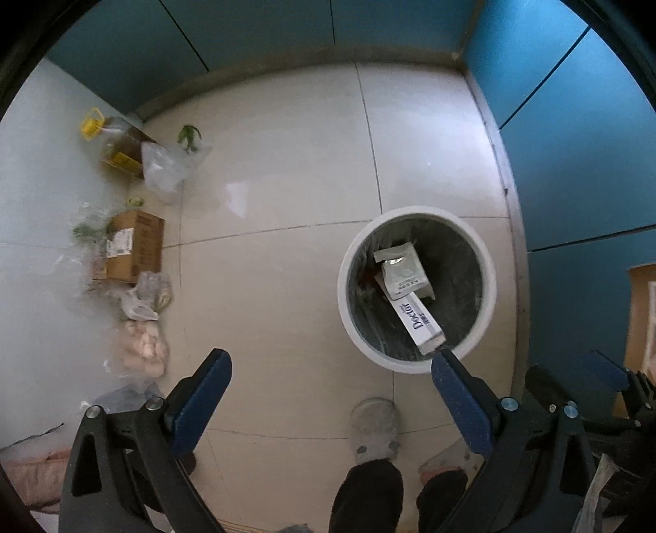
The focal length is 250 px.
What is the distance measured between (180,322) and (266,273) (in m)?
0.311

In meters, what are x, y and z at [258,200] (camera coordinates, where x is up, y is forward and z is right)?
(0.190, 0.604, -0.180)

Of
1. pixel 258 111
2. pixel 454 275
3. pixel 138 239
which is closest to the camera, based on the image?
pixel 454 275

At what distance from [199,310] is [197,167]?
42.1 cm

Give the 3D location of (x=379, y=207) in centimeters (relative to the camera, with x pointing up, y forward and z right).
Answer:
(16.1, 57.6, 12.1)

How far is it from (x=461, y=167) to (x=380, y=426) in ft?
2.265

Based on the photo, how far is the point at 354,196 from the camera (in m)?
0.582

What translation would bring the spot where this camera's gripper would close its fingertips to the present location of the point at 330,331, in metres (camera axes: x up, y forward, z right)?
(-0.100, 0.447, 0.004)

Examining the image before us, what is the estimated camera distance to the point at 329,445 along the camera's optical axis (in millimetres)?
567

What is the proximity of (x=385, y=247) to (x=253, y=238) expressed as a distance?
0.341 m

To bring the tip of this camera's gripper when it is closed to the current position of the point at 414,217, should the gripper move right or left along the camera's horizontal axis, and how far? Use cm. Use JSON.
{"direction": "right", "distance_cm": 13.0}

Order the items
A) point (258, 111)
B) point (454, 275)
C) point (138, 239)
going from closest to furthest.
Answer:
point (454, 275) < point (138, 239) < point (258, 111)

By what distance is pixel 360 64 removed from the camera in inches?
23.18

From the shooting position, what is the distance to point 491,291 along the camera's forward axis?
1.035 ft

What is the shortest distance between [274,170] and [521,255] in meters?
0.662

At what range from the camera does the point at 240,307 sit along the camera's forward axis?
59.9 cm

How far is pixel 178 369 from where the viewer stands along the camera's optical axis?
2.012ft

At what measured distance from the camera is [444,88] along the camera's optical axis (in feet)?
1.834

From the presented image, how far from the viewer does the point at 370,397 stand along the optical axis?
1.849 ft

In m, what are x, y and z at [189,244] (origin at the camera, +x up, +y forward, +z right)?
(0.083, 0.619, -0.393)

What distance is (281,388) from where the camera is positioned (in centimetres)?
58.4

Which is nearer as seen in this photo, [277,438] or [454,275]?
[454,275]

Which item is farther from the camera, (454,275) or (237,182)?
(237,182)

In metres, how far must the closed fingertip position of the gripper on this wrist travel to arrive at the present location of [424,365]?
0.260

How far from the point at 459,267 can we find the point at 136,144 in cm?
90.0

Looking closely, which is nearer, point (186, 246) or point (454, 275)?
point (454, 275)

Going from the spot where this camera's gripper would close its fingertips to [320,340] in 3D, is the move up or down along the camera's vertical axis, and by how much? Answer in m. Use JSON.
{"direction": "down", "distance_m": 0.125}
